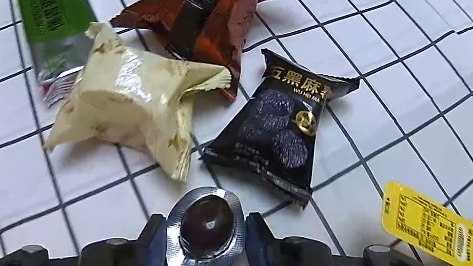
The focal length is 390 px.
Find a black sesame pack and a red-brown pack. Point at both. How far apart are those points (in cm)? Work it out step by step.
Black sesame pack: at (281, 124), depth ≈ 17.7 cm
Red-brown pack: at (214, 6), depth ≈ 19.1 cm
Difference in the image plane ≈ 6.8 cm
Depth difference = 19.1 - 17.7 = 1.4 cm
Straight-line distance = sqrt(difference in the image plane^2 + depth difference^2) = sqrt(6.8^2 + 1.4^2) = 6.9 cm
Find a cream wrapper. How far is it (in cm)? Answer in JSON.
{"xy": [133, 103], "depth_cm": 16.3}
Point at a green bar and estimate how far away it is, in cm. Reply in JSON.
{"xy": [53, 16], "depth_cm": 21.8}
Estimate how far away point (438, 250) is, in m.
0.131
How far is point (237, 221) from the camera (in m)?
0.161
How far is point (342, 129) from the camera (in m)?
0.209
